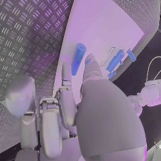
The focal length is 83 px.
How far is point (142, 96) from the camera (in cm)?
36.0
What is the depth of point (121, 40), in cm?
20.0
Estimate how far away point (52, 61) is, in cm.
12.3
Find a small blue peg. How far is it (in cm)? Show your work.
Position in the image: (78, 59)
Edges: (73, 75), (82, 44)
Apparent span = √((82 - 73)² + (75 - 44)²) = 32 px
Actual span ≈ 5.0 cm
Depth = focal length × actual span / apparent span = 83 × 5.0 / 32 = 13.0 cm
